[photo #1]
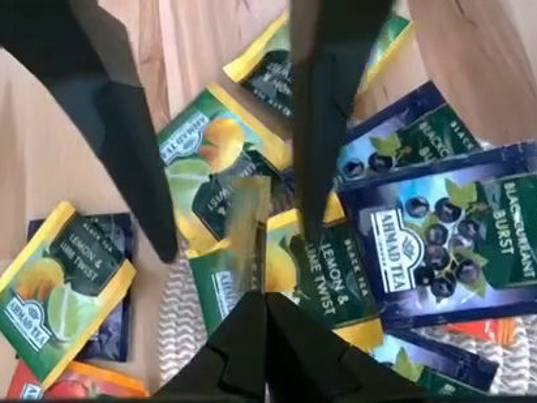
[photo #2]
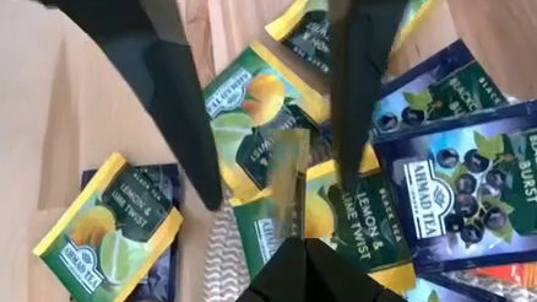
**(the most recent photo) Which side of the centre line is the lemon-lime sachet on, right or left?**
left

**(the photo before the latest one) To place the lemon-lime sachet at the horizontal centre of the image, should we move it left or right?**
right

